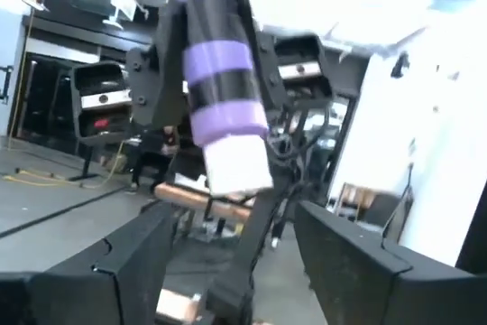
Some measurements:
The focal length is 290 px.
The white cap appears at a camera distance of 0.12 m.
